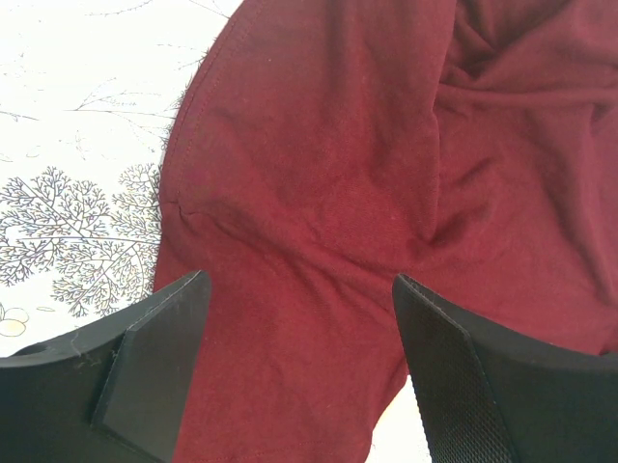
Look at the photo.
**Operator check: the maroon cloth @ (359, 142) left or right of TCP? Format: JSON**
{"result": "right"}

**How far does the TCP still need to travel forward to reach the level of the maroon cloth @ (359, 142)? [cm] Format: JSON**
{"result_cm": 10.5}

